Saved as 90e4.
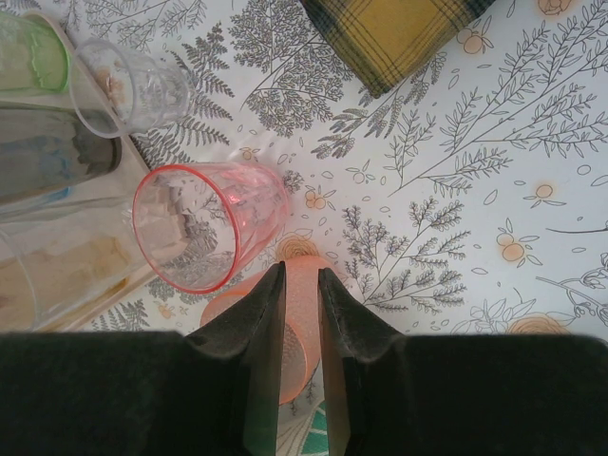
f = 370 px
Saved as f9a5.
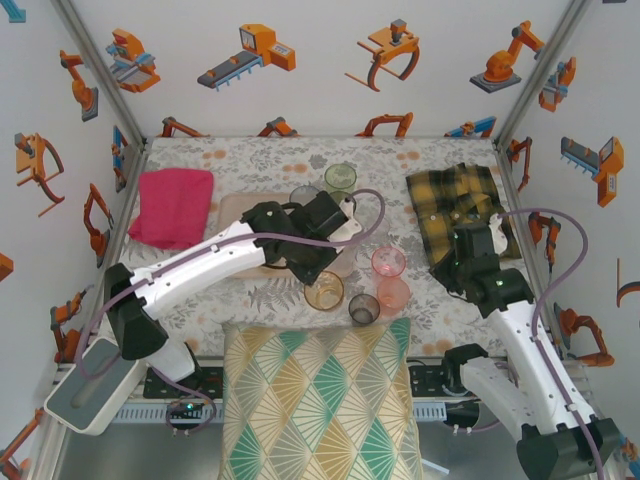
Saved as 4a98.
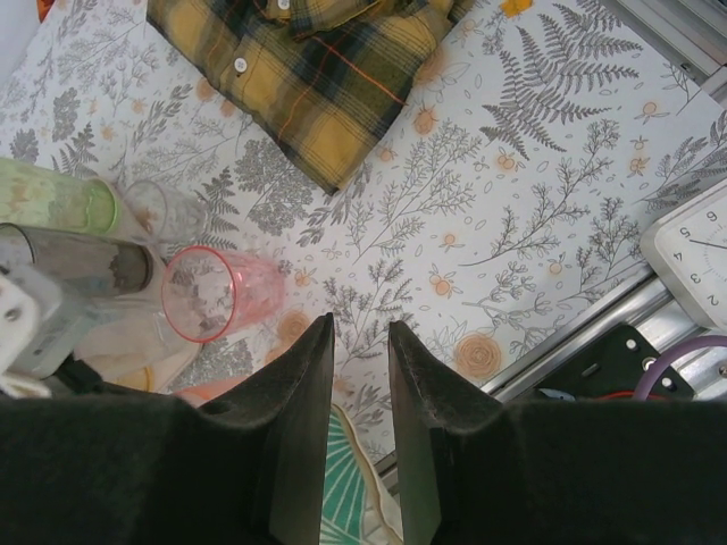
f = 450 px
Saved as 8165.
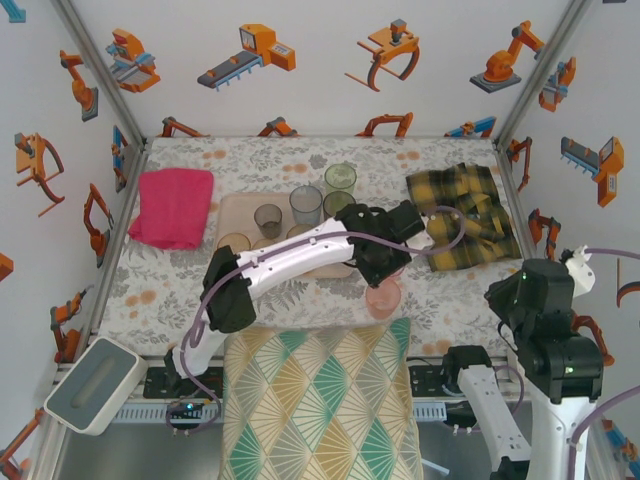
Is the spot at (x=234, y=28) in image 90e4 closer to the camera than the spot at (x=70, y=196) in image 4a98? Yes
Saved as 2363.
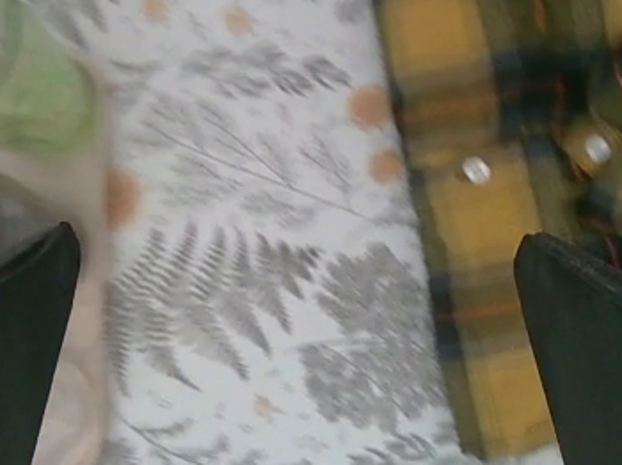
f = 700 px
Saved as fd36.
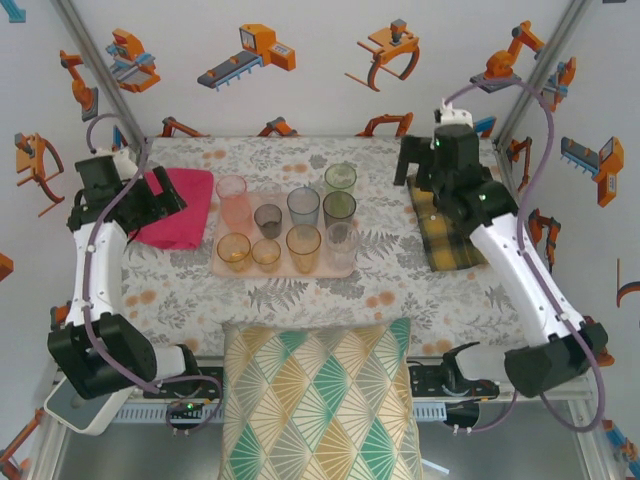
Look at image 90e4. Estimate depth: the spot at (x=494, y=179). About 23.4 centimetres
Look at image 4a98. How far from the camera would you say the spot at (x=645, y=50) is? About 33.2 centimetres
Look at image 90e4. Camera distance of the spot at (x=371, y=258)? About 28.2 centimetres
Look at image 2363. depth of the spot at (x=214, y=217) About 43.4 centimetres
